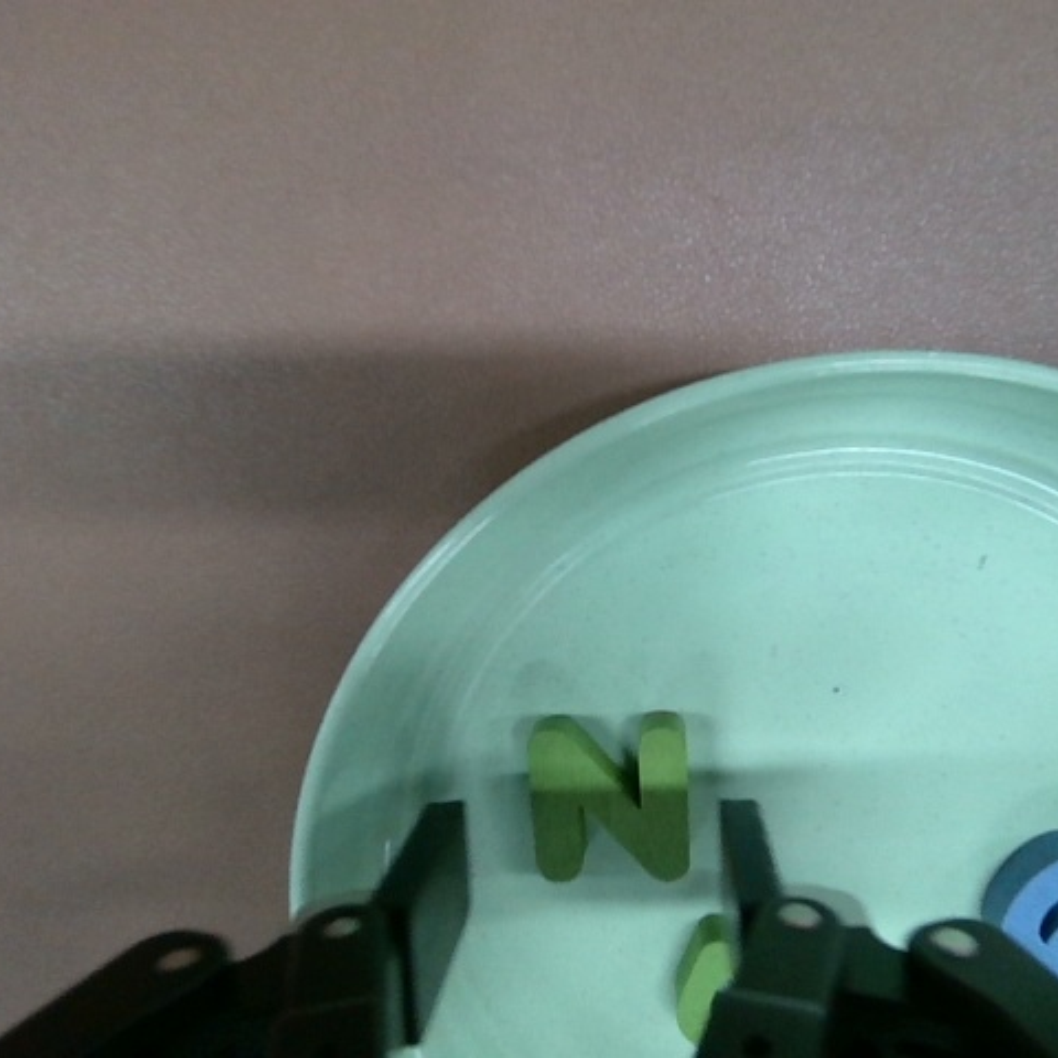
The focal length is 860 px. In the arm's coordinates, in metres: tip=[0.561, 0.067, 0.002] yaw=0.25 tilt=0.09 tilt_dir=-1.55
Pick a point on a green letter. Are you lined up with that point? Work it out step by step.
Green letter: at (644, 810)
Going straight down, the gripper lands at: (590, 843)
Offset right in the picture ≈ 0.010 m
Offset up in the picture ≈ 0.009 m
Picture right, in the arm's axes = (cos(yaw), sin(yaw)) = (cos(0.25), sin(0.25)) = (0.969, 0.247)
Picture up, in the arm's axes = (-sin(yaw), cos(yaw)) = (-0.247, 0.969)
Move = offset right · picture right + offset up · picture up = 0.010 · (0.969, 0.247) + 0.009 · (-0.247, 0.969) = (0.007, 0.011) m
Goal = tip + move = (0.561, 0.067) + (0.007, 0.011) = (0.568, 0.078) m
Distance to move = √(0.007² + 0.011²) = 0.013 m
Lined up (within 0.02 m)? 0.013 < 0.02, so yes
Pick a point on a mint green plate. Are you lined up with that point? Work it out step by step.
Mint green plate: at (957, 607)
Going straight down, the gripper lands at: (590, 843)
Offset right in the picture ≈ 0.068 m
Offset up in the picture ≈ 0.045 m
Picture right, in the arm's axes = (cos(yaw), sin(yaw)) = (cos(0.25), sin(0.25)) = (0.969, 0.247)
Picture up, in the arm's axes = (-sin(yaw), cos(yaw)) = (-0.247, 0.969)
Move = offset right · picture right + offset up · picture up = 0.068 · (0.969, 0.247) + 0.045 · (-0.247, 0.969) = (0.055, 0.060) m
Goal = tip + move = (0.561, 0.067) + (0.055, 0.060) = (0.616, 0.127) m
Distance to move = √(0.055² + 0.060²) = 0.081 m
Lined up (within 0.02 m)? 0.081 ≥ 0.02, so no
